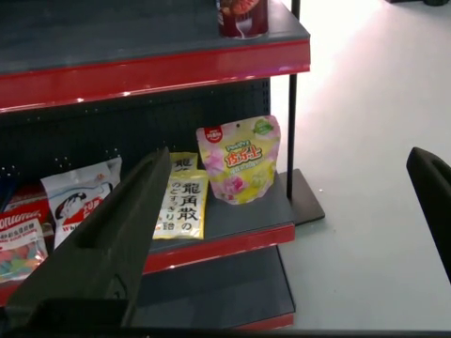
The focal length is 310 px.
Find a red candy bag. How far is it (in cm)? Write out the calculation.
Pixel: (17, 253)
Edge pixels: (13, 280), (16, 208)
Size in pixels = sqrt((16 - 13)**2 + (280 - 208)**2) = 72 px
Actual size ~ 15.6 cm
Depth = focal length * actual size / size in pixels = 310 * 15.6 / 72 = 67.2 cm
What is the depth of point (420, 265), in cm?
119.6
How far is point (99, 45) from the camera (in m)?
0.383
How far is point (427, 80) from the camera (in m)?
2.110
